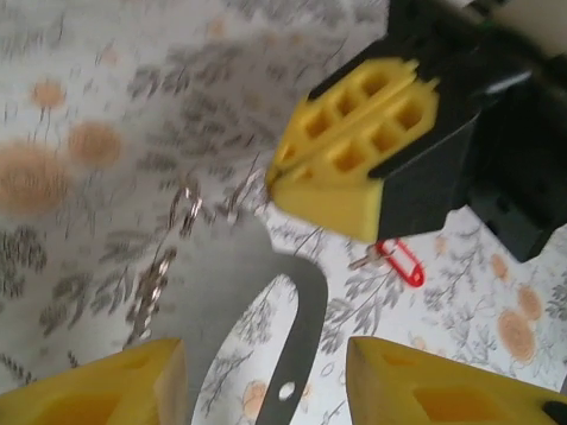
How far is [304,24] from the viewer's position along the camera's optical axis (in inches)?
15.47

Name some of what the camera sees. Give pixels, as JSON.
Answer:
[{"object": "keyring", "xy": [238, 283]}]

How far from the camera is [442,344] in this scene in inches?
12.81

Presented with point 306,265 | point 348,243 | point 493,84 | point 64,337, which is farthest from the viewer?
point 348,243

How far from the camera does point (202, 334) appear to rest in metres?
0.24

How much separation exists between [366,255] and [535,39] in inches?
7.46

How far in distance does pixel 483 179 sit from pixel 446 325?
0.19 meters

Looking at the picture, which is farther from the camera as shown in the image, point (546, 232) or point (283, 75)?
point (283, 75)

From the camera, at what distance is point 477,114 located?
14.0cm

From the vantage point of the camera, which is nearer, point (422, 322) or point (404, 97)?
point (404, 97)

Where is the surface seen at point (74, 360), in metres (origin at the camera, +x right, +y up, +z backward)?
(-0.093, -0.066, -0.204)

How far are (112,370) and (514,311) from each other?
37.6cm

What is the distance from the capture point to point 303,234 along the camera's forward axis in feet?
0.98

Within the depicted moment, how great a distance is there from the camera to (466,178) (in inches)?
6.71

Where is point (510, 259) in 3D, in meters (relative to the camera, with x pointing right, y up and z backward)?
(0.195, -0.040, -0.409)

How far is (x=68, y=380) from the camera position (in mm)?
73

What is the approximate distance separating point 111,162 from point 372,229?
157 mm

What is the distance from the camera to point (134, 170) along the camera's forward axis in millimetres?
255
